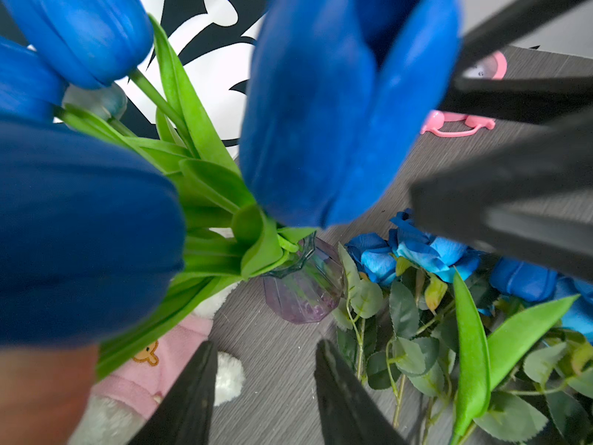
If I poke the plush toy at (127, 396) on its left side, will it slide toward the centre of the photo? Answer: yes
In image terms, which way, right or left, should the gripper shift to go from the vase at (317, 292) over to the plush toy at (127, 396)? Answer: left
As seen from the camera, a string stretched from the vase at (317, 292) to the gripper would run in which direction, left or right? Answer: left
